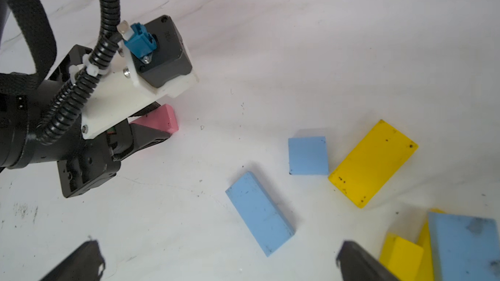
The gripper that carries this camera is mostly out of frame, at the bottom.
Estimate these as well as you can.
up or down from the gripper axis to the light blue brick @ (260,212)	down
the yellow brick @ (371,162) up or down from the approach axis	down
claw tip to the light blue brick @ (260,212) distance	122 mm
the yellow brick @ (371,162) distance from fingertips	151 mm
